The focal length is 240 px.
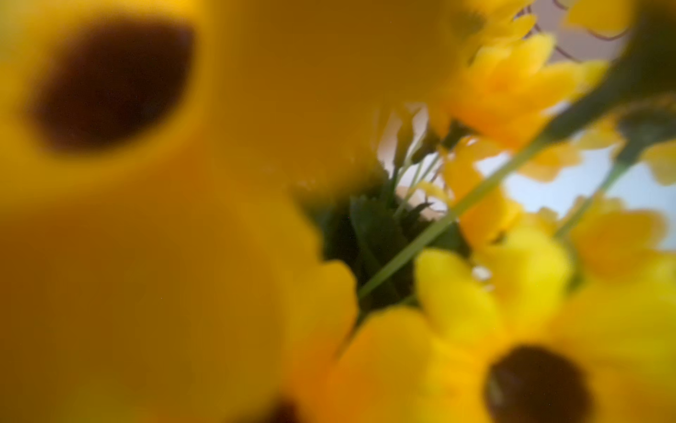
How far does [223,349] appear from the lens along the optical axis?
0.055 metres

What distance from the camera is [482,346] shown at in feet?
0.192

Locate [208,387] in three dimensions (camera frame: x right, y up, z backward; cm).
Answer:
(-2.9, -3.7, -5.2)

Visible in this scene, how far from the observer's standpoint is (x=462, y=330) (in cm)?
5.8

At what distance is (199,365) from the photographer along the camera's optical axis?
5.3 cm

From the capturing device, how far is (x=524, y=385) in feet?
0.197

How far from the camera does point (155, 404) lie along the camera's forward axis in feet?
0.164

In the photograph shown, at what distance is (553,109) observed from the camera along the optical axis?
2.77 inches

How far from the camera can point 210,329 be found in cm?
5.5

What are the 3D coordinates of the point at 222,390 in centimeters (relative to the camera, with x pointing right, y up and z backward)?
(-2.6, -3.8, -5.3)

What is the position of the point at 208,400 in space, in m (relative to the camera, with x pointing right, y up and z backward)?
(-0.029, -0.040, -0.052)

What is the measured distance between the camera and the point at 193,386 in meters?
0.052
